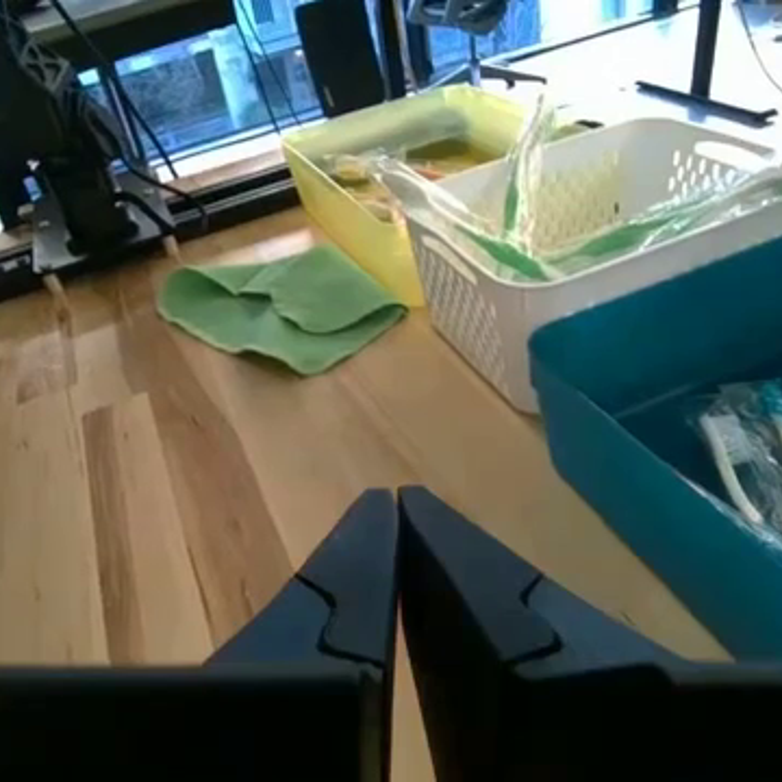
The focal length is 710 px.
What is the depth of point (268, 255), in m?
0.592
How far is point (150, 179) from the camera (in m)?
0.659
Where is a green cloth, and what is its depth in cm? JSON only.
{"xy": [296, 311], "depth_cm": 49.1}
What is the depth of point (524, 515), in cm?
32.2
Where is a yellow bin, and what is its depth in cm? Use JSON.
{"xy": [465, 109], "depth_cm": 67.8}
